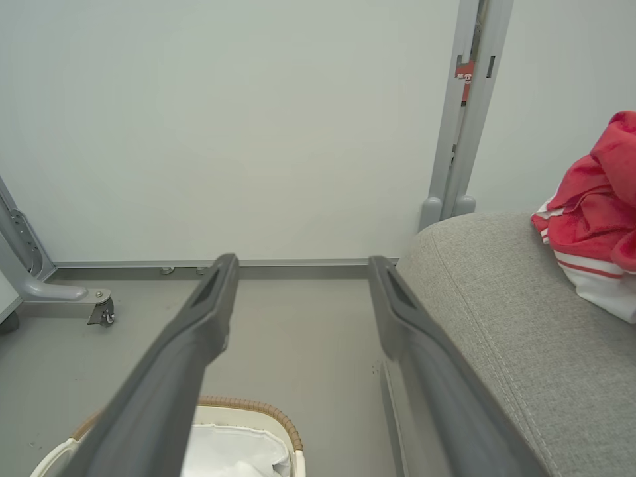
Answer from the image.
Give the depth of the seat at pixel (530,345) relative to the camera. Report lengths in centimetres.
25.7 centimetres
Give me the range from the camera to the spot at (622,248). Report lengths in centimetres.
22.3 centimetres
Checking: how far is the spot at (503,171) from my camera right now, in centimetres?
68.4 centimetres
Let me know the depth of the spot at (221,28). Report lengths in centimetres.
57.4 centimetres
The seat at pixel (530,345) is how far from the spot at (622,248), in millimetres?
90 millimetres
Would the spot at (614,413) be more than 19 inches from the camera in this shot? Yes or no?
no
